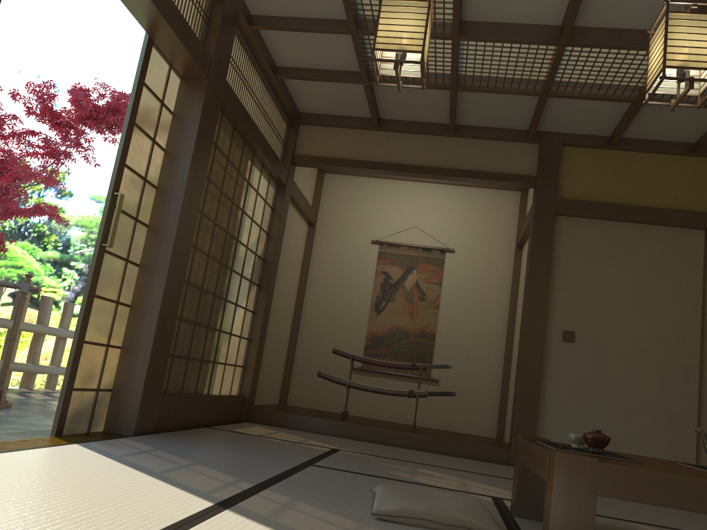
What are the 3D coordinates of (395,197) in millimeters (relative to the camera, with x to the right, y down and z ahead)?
(492, -801, 7212)

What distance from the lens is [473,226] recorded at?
23.0ft

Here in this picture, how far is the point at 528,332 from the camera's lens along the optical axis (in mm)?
5280

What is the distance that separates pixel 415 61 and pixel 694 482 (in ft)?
6.03

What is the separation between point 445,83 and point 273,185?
1858 mm

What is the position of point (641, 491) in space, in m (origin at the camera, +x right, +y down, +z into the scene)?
(0.87, 0.69, 1.86)

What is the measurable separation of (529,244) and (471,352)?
169 cm

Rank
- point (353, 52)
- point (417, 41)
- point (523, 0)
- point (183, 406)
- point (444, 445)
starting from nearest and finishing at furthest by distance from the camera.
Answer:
point (417, 41)
point (523, 0)
point (183, 406)
point (353, 52)
point (444, 445)

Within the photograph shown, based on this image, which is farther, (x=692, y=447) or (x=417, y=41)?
(x=692, y=447)

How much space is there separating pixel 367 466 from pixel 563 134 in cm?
362

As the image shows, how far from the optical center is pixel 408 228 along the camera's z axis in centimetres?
711

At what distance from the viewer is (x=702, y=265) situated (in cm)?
528

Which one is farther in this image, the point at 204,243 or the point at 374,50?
the point at 204,243

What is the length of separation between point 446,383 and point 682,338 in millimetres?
2417

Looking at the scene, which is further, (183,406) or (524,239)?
(524,239)

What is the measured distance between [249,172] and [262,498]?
3.31m

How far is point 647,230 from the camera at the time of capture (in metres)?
5.41

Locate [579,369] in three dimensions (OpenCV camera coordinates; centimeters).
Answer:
(193, 89, 524)

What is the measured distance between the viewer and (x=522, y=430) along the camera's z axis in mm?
5124

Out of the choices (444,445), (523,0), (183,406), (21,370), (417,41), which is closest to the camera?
(417,41)

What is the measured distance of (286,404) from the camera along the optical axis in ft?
22.6

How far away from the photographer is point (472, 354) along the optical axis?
22.0 feet

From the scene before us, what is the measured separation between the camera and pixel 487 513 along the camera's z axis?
2301mm
